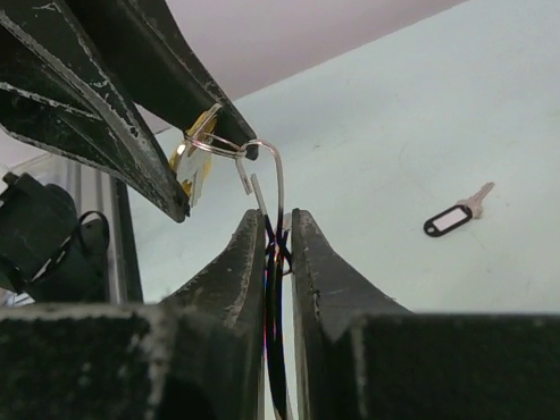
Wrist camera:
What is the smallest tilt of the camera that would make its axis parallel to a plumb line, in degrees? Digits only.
45
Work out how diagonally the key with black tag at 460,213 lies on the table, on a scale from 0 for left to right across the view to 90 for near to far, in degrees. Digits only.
24
